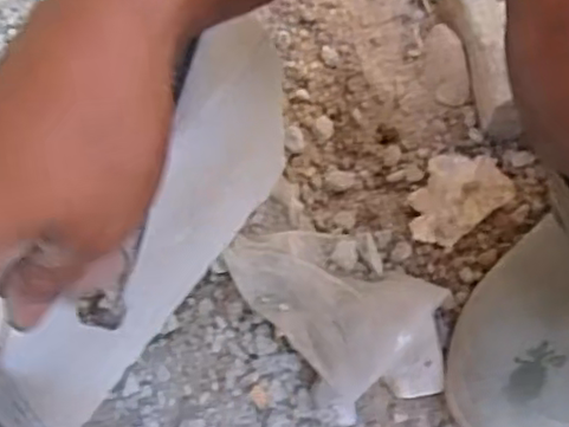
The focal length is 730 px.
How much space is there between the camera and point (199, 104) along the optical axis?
0.392 meters

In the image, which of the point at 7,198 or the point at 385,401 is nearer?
the point at 7,198

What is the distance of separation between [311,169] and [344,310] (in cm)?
14.2

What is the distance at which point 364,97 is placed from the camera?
2.112 feet

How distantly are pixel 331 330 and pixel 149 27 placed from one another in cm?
35.8

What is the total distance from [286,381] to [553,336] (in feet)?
0.612

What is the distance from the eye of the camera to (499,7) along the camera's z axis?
2.030 ft

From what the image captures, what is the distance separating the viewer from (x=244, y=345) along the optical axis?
0.554 metres

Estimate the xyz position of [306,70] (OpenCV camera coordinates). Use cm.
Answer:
(2.0, -12.9, 65.8)

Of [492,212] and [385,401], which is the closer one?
[385,401]

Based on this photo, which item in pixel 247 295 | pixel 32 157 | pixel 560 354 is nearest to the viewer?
pixel 32 157

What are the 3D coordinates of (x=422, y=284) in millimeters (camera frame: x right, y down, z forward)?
(104, 54, 566)

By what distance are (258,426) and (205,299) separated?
10.6 centimetres

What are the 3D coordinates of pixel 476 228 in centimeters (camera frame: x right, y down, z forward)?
(15.1, 1.2, 59.1)

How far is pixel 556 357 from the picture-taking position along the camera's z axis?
50.9 centimetres

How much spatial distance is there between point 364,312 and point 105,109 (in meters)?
0.359

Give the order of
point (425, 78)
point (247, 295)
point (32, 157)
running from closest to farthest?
point (32, 157), point (247, 295), point (425, 78)

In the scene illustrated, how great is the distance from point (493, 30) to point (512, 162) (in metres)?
0.111

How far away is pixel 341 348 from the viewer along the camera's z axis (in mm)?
538

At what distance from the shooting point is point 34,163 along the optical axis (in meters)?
0.216

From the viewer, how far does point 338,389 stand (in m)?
0.526

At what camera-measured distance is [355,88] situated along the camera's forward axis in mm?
644

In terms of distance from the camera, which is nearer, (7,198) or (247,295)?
(7,198)
